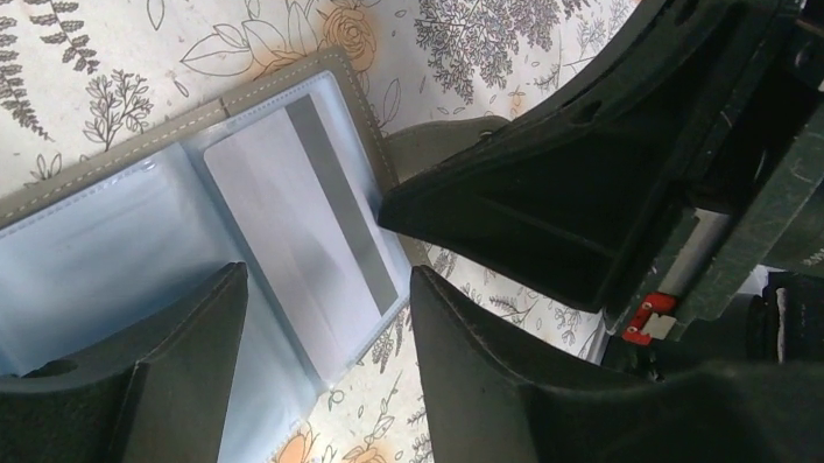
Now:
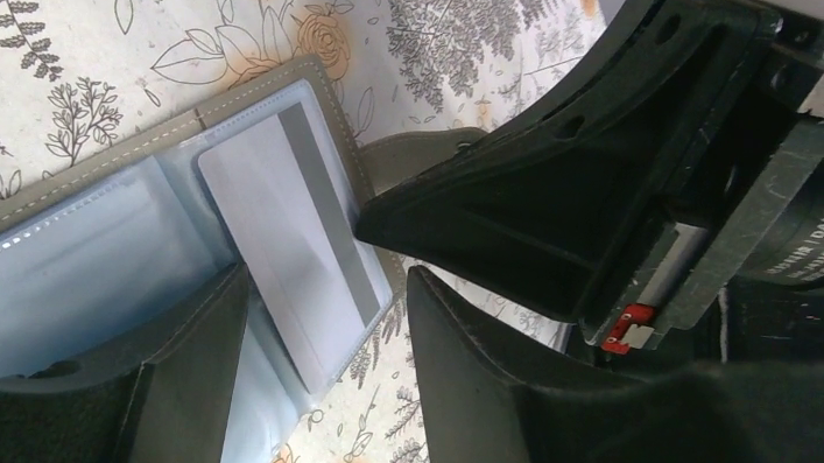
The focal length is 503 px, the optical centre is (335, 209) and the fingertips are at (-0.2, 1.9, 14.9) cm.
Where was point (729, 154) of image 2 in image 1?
[754, 137]
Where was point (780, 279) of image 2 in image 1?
[818, 271]
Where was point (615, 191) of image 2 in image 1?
[638, 181]
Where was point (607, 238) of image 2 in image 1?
[630, 229]
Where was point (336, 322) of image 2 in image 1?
[352, 309]
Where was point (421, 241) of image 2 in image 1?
[442, 229]
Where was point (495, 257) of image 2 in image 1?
[517, 245]
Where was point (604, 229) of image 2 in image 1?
[627, 220]
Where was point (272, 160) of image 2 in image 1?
[287, 149]
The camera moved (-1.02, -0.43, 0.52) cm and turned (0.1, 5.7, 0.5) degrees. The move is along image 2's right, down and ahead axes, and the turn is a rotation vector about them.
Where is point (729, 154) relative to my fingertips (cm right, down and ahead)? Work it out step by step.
Same point in image 1: (754, 137)
Lens distortion: small
With the camera's turn undone = (754, 137) rotated by (-0.1, -5.7, -0.5) degrees = (675, 140)
Shift in x = 675 - 729 = -54 px
Pixels from centre = 675 - 335 = 340 px
Depth = (focal length · move right - pixels from centre · move ahead) / shift = (503 · (-1.02) - 340 · 0.52) / (-54) = (-513.06 - 176.8) / (-54) = -689.86 / (-54) = 12.8 cm
Right of the camera ≈ 10.2 cm
Down from the camera ≈ -1.4 cm
From the fingertips = (right, down, depth) - fingertips = (10.2, -1.4, 12.8) - (-0.2, 1.9, 14.9) = (10.4, -3.3, -2.1) cm
Would the fingertips close on that exact spot? no
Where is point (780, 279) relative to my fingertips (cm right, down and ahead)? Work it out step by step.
Same point in image 1: (818, 271)
Lens distortion: small
With the camera's turn undone = (818, 271) rotated by (-0.1, -5.7, -0.5) degrees = (730, 263)
Shift in x = 730 - 780 = -50 px
Pixels from centre = 730 - 335 = 395 px
Depth = (focal length · move right - pixels from centre · move ahead) / shift = (503 · (-1.02) - 395 · 0.52) / (-50) = (-513.06 - 205.4) / (-50) = -718.46 / (-50) = 14.4 cm
Right of the camera ≈ 12.9 cm
Down from the camera ≈ 2.0 cm
From the fingertips = (right, down, depth) - fingertips = (12.9, 2.0, 14.4) - (-0.2, 1.9, 14.9) = (13.1, 0.1, -0.5) cm
Would the fingertips close on that exact spot? no
